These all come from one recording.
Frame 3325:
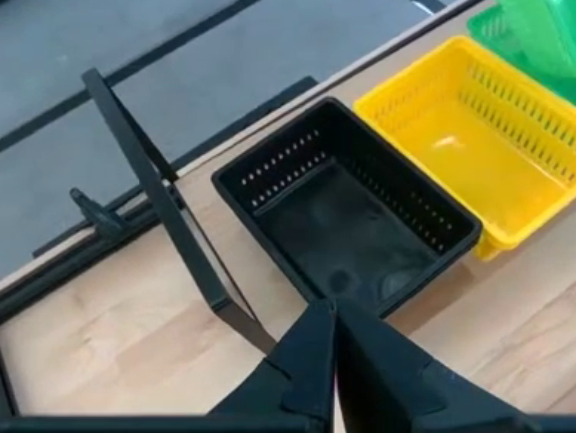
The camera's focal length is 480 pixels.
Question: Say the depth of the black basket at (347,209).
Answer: 400 millimetres

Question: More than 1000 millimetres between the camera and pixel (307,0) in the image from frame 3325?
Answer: yes

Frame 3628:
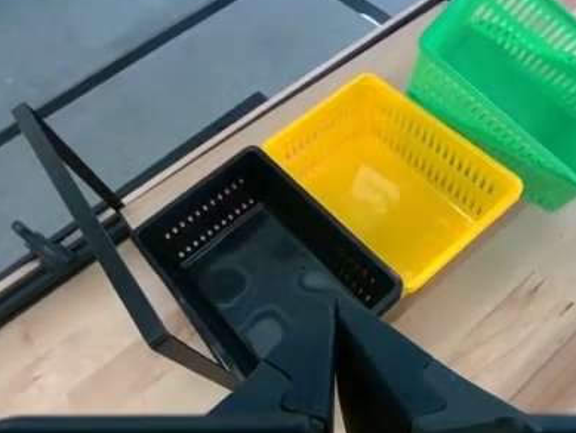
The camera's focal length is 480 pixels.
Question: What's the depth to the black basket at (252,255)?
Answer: 408 millimetres

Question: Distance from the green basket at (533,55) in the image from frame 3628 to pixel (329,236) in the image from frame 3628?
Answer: 254 millimetres

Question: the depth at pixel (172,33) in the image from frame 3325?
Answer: 2001 millimetres

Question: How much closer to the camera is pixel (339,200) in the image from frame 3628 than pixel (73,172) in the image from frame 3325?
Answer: 1255 millimetres

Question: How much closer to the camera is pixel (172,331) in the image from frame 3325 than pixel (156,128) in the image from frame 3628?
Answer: 1303 millimetres

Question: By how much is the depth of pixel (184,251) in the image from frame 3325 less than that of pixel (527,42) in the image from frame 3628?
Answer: 184 millimetres

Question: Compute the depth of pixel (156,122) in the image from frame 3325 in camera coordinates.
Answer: 1749 millimetres

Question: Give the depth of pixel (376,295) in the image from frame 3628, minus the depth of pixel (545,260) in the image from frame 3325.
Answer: -54 millimetres

